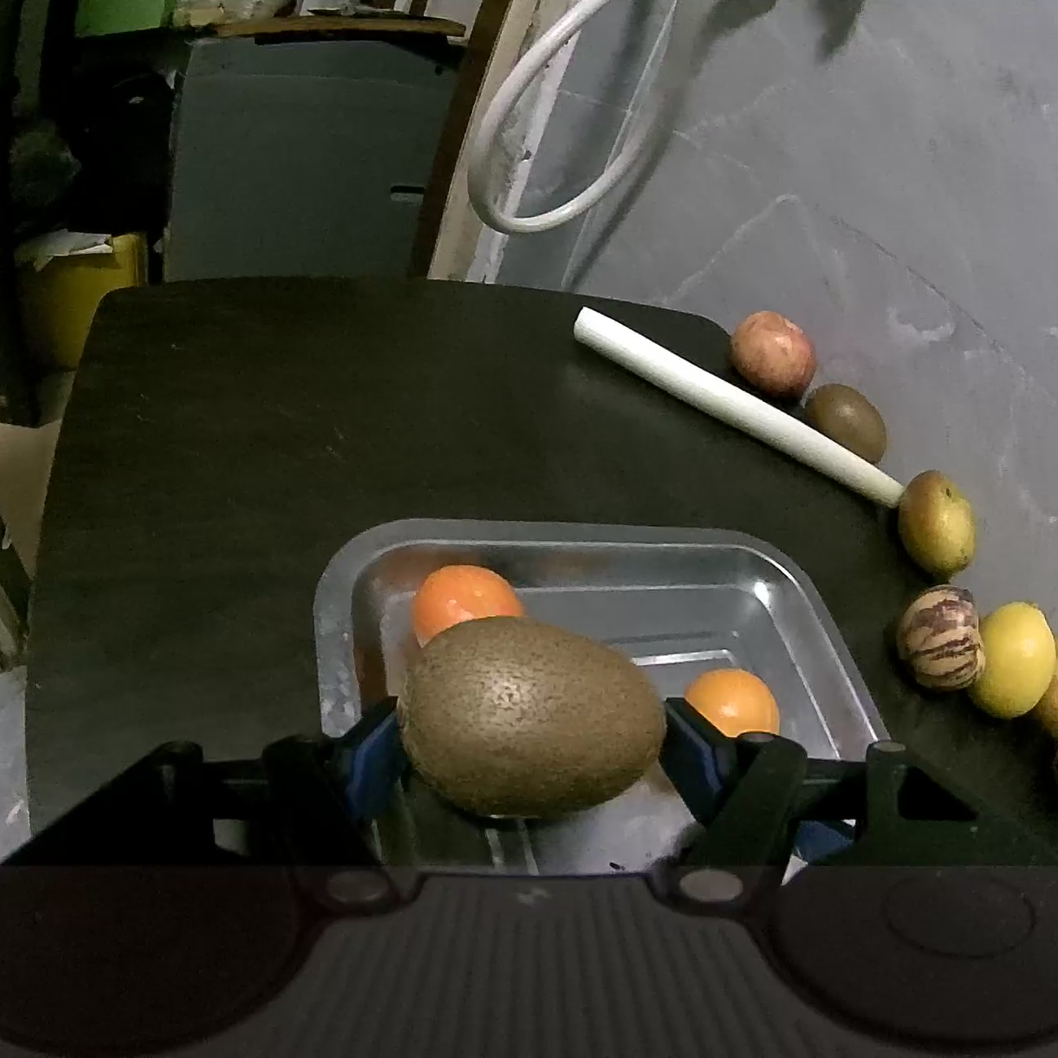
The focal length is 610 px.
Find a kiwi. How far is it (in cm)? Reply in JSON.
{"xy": [521, 718], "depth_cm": 11.7}
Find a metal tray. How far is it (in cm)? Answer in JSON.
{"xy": [684, 601], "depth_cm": 24.0}
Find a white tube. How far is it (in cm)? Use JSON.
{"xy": [607, 336], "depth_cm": 33.7}
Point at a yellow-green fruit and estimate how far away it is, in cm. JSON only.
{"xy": [1014, 681], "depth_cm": 23.4}
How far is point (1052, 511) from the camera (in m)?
0.271
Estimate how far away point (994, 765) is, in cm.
24.2
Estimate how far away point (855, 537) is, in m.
0.323
